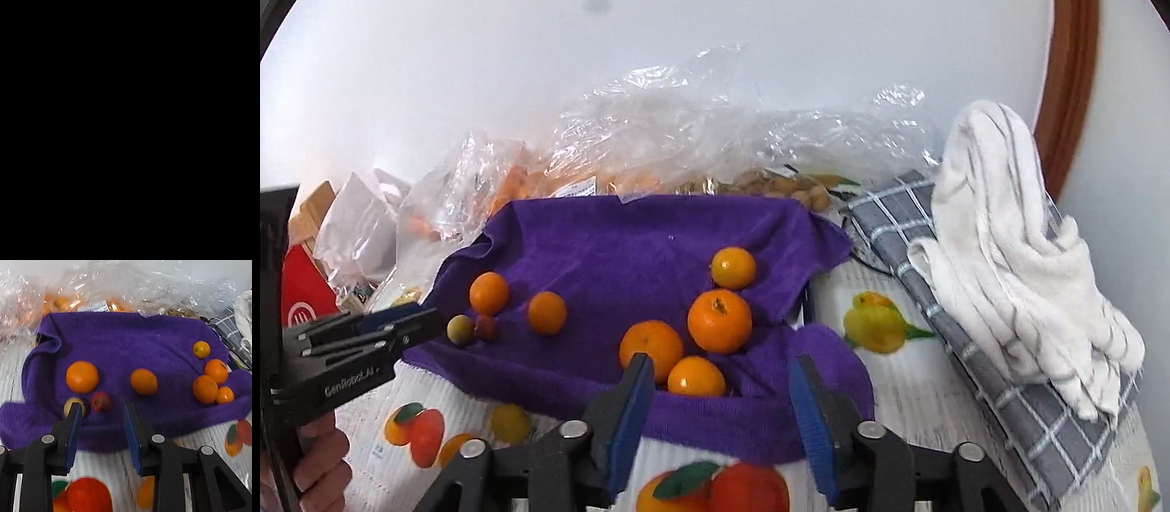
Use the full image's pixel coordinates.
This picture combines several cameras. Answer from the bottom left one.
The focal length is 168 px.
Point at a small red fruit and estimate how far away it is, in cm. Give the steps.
Position in the image: (101, 401)
Edge pixels: (90, 401), (111, 401)
Apparent size = 111 - 90 = 21 px
Actual size ≈ 2.3 cm
Depth = focal length * actual size / apparent size = 168 * 2.3 / 21 = 18.4 cm
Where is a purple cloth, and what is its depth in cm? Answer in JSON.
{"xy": [127, 345], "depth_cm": 27.4}
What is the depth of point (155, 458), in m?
0.068
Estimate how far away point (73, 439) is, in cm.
8.1
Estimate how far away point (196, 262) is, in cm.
33.1
